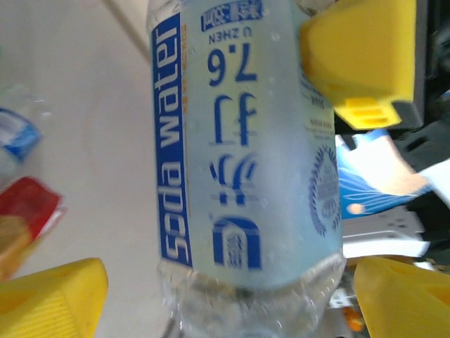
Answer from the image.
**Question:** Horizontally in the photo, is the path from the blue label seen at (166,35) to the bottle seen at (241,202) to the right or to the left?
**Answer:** right

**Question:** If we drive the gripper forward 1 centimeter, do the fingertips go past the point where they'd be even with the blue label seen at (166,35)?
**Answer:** no

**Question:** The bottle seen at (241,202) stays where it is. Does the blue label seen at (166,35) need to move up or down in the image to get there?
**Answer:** down

